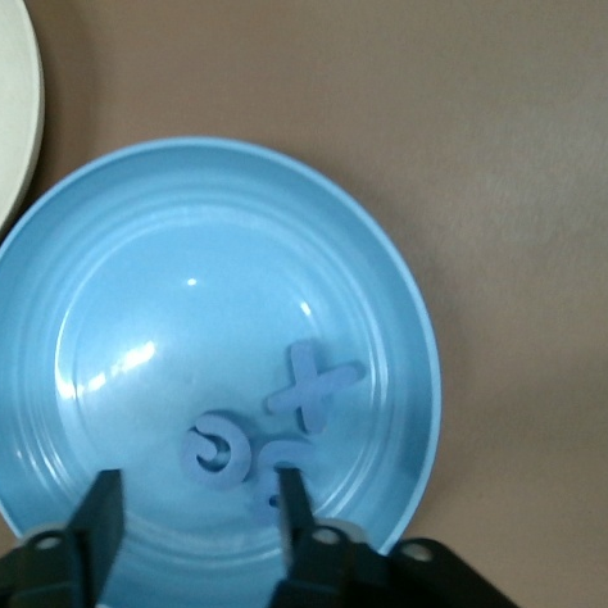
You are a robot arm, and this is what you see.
the blue plate seen at (194, 281) lateral displacement from the fingertips:
Left by 6 millimetres
end effector to the blue plate seen at (194, 281) axial:
65 millimetres
Image vertical correction to aim the gripper at the blue plate seen at (194, 281):
Up
